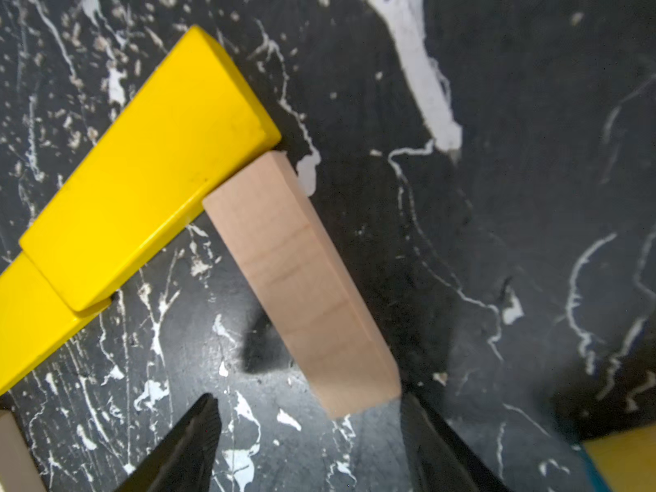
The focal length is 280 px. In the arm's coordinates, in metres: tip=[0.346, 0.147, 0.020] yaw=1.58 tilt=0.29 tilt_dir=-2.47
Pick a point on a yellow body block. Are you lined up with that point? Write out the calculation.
Yellow body block: pixel (196, 125)
Spot straight below the gripper: (317, 387)
Gap right in the picture ≈ -0.030 m
Gap up in the picture ≈ 0.083 m
Picture right, in the arm's axes = (cos(yaw), sin(yaw)) = (cos(1.58), sin(1.58)) = (-0.009, 1.000)
Picture up, in the arm's axes = (-sin(yaw), cos(yaw)) = (-1.000, -0.009)
Move = gap right × picture right + gap up × picture up = -0.030 × (-0.009, 1.000) + 0.083 × (-1.000, -0.009) = (-0.083, -0.031) m
Goal = tip + move = (0.346, 0.147) + (-0.083, -0.031) = (0.263, 0.116) m
Distance to move = √((-0.083)² + (-0.031)²) = 0.089 m
Lined up (within 0.02 m)? 0.089 ≥ 0.02, so no
